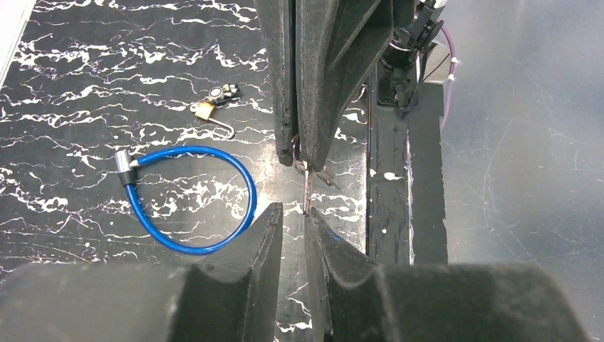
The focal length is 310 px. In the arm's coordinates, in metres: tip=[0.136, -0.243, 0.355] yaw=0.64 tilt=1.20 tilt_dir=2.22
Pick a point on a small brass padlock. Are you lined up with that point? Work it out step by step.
Small brass padlock: at (206, 109)
Going straight down, the gripper lands at: (299, 255)
Error right in the image ≈ -0.165 m
Error up in the image ≈ 0.247 m
Image right, in the arm's axes = (cos(yaw), sin(yaw)) = (cos(0.64), sin(0.64)) = (0.802, 0.597)
Image up, in the arm's axes = (-sin(yaw), cos(yaw)) = (-0.597, 0.802)
Move = error right × image right + error up × image up = -0.165 × (0.802, 0.597) + 0.247 × (-0.597, 0.802) = (-0.280, 0.100) m
Target = tip + move = (0.136, -0.243) + (-0.280, 0.100) = (-0.144, -0.143) m
Length of the move = √((-0.280)² + 0.100²) = 0.297 m
Lined up (within 0.02 m)? 0.297 ≥ 0.02, so no
